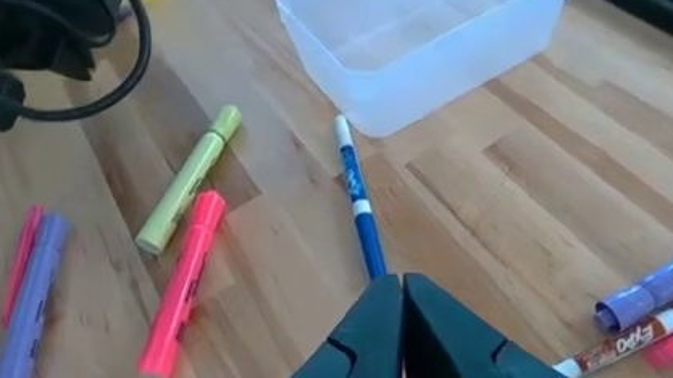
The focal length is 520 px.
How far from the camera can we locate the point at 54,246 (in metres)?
0.341

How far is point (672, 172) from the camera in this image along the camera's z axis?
1.031 ft

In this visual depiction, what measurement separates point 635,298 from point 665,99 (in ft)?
0.548

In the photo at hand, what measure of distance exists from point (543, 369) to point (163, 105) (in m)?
0.408

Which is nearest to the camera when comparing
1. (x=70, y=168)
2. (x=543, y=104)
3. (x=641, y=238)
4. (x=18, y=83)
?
(x=641, y=238)

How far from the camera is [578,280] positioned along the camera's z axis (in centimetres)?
28.2

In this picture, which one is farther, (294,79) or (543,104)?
(294,79)

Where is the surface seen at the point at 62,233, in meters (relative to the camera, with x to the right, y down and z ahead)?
(-0.181, 0.029, 0.348)

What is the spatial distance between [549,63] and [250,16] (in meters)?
0.265

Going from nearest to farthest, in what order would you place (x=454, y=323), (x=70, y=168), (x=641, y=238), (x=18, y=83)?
(x=454, y=323) < (x=641, y=238) < (x=18, y=83) < (x=70, y=168)

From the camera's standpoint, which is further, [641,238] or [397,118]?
[397,118]

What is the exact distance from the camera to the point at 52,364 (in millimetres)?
302

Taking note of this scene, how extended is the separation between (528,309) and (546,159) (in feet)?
0.354

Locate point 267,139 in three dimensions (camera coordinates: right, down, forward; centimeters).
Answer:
(-5.0, -3.6, 38.5)

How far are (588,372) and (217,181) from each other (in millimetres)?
258

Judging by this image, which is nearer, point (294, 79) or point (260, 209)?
point (260, 209)

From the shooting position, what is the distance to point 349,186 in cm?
33.6

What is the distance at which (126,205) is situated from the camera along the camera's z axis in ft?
1.207

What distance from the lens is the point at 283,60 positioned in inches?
17.24

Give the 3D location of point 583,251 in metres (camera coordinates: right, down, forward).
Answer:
(0.142, 0.036, 0.293)

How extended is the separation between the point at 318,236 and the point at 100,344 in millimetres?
142

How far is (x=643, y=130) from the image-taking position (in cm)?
33.7

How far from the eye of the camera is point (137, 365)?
278 millimetres
